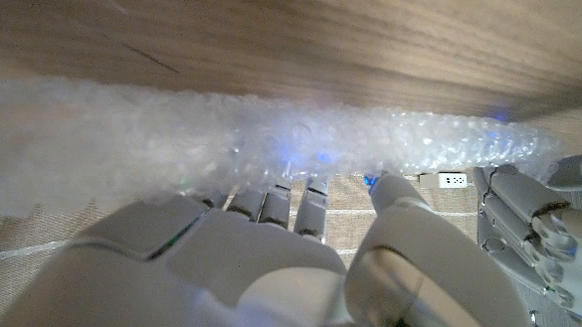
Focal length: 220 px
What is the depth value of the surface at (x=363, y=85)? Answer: 10.0 cm
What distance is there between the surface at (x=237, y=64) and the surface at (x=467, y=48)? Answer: 8.2 cm
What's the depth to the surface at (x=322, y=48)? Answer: 7.5 cm
